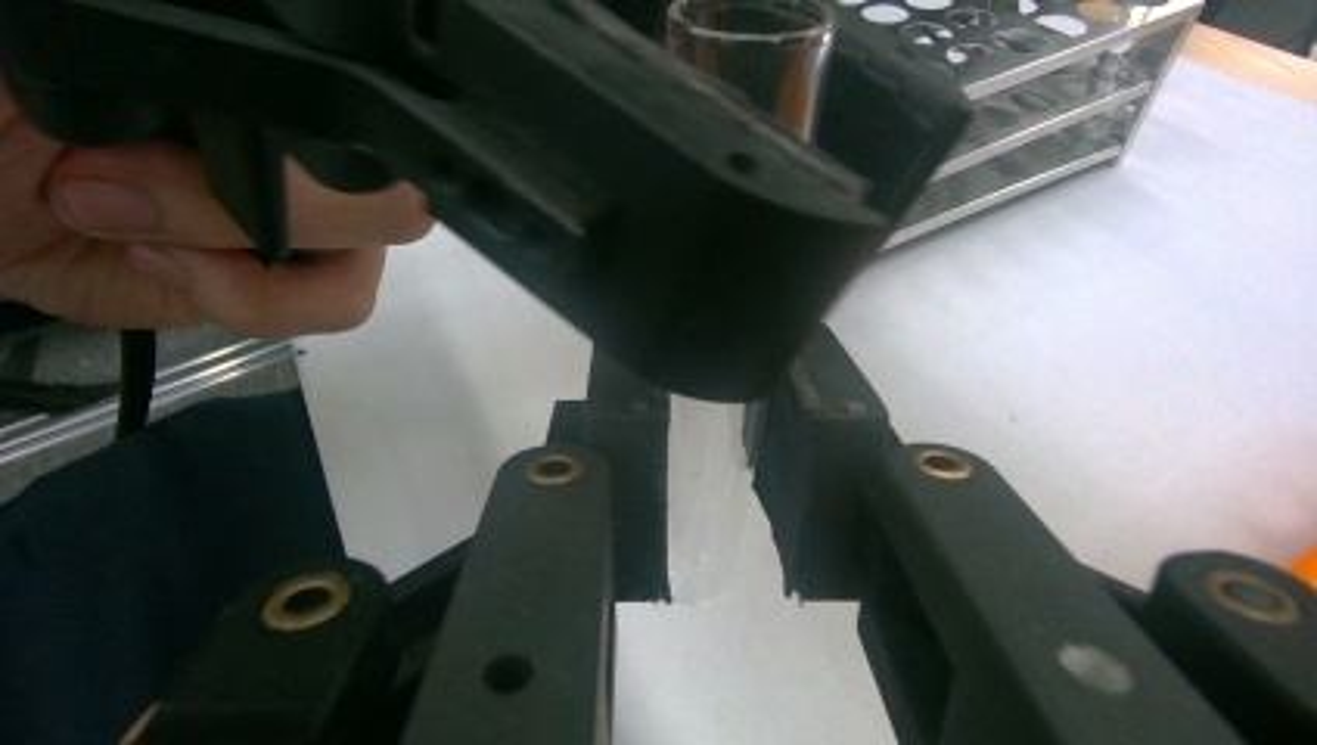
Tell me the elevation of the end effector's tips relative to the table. The drop is 9.8 cm.
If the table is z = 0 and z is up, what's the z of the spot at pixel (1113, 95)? It's 4.1 cm up.
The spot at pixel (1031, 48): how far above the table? Its height is 7.2 cm.
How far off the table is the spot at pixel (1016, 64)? It's 7.1 cm up.
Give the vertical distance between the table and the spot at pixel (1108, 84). It's 4.6 cm up.
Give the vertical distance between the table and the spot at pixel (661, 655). Its height is 0.0 cm.
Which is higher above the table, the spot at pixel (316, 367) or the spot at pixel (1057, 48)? The spot at pixel (1057, 48) is higher.
